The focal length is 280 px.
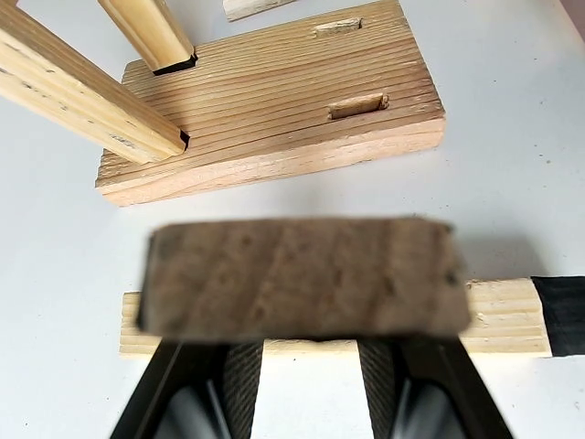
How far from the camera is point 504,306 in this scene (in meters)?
0.131

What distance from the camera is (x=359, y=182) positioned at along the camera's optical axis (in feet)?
0.604

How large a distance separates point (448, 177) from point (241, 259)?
0.155 m

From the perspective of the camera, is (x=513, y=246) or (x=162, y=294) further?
(x=513, y=246)

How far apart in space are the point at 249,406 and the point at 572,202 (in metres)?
0.201

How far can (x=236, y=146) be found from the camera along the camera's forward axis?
0.598 feet

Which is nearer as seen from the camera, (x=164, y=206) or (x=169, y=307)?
(x=169, y=307)

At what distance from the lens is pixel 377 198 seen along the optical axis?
0.178 m

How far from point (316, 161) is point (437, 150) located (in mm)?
80

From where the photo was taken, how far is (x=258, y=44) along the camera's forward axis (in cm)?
21.7

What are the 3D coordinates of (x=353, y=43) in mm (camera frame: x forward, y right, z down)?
(201, 38, -140)

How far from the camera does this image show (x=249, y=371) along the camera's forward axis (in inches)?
2.93

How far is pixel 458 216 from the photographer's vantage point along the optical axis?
16.4 cm

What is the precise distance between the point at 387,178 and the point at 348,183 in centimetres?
2.5

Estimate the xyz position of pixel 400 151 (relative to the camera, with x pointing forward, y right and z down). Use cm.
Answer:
(18.4, 6.7, -5.7)

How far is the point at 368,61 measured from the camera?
0.191 meters

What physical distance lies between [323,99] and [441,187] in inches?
3.76

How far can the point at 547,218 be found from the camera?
156mm

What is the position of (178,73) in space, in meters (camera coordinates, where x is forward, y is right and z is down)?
(0.219, -0.096, -0.129)

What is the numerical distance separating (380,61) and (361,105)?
1.48 inches
